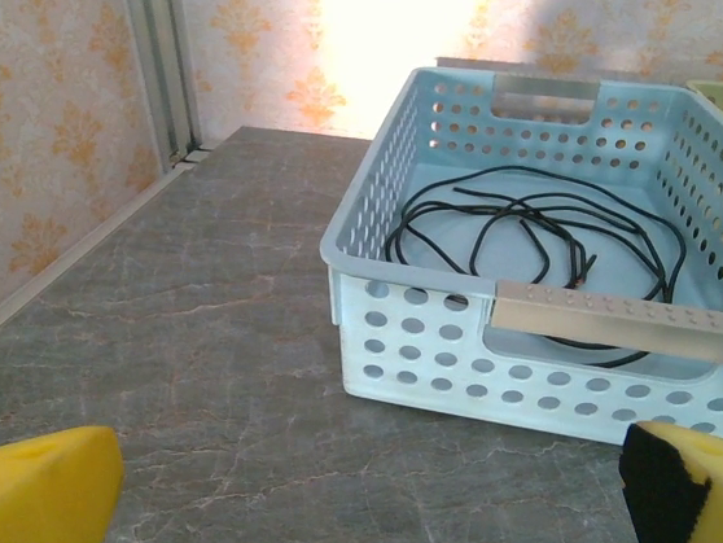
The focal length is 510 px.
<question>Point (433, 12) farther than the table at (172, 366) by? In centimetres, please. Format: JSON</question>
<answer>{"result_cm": 17.5}</answer>
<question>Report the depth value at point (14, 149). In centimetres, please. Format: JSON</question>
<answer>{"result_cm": 35.0}</answer>
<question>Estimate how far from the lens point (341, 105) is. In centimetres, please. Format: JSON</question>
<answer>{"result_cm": 48.9}</answer>
